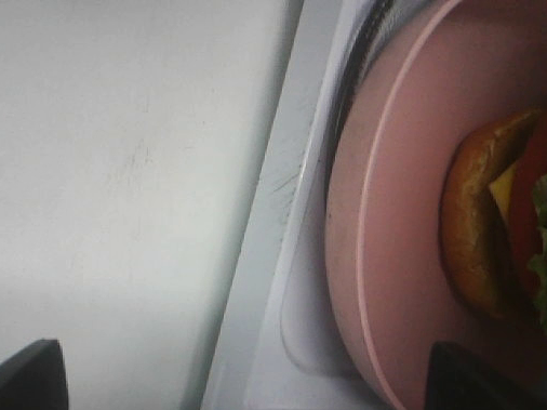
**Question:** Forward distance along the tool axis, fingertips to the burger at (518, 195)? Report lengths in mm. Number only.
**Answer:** 113

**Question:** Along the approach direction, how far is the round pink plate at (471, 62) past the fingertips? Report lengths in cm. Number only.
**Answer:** 17.1

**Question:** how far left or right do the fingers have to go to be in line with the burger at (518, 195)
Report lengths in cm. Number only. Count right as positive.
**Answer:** 11.5

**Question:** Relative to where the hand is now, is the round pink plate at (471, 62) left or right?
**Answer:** right

